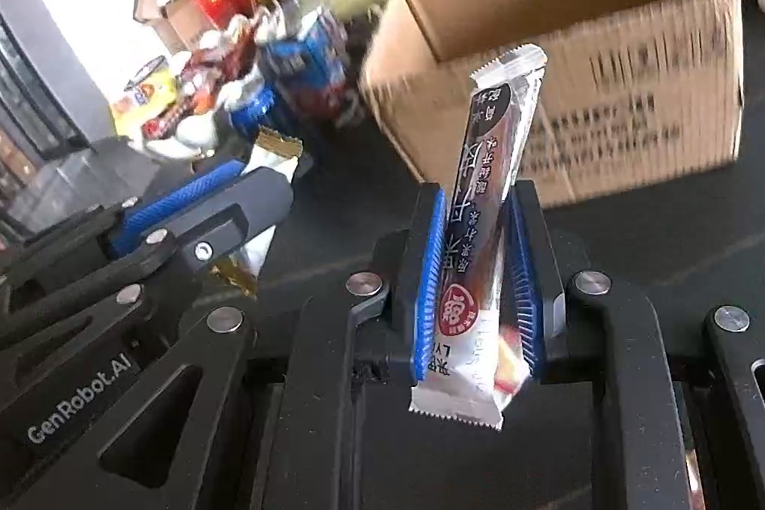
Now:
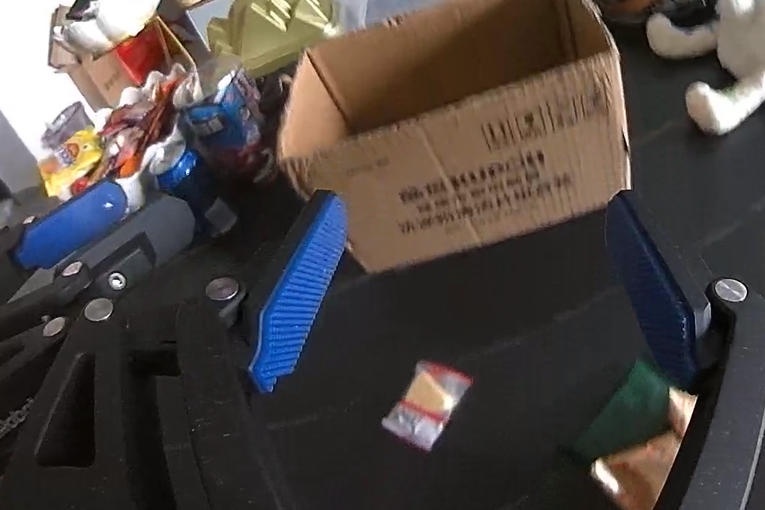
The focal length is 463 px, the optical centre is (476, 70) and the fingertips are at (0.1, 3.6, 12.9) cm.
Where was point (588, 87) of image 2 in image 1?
[708, 22]
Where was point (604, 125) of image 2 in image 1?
[721, 69]
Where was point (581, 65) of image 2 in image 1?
out of view
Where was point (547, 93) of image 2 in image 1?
[664, 25]
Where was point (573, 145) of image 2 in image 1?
[687, 90]
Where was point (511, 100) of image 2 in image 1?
[625, 30]
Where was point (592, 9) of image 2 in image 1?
out of view
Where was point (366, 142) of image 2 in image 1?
[460, 70]
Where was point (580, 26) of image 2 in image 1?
out of view
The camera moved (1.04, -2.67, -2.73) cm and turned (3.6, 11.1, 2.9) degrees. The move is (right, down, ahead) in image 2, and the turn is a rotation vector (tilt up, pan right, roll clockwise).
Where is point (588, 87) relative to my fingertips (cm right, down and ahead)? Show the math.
Same point in image 1: (708, 22)
Lens distortion: too large to triangulate
Estimated depth ~ 27.9 cm
Right of the camera ~ 6.9 cm
Down from the camera ~ 1.1 cm
From the fingertips = (right, down, depth) - fingertips = (6.9, 1.1, 27.9) - (0.1, 3.6, 12.9) = (6.8, -2.5, 15.0) cm
Between the fingers? no
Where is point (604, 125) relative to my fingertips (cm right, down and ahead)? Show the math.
Same point in image 1: (721, 69)
Lens distortion: too large to triangulate
Estimated depth ~ 30.2 cm
Right of the camera ~ 8.6 cm
Down from the camera ~ 3.7 cm
From the fingertips = (right, down, depth) - fingertips = (8.6, 3.7, 30.2) - (0.1, 3.6, 12.9) = (8.5, 0.1, 17.3) cm
Between the fingers? no
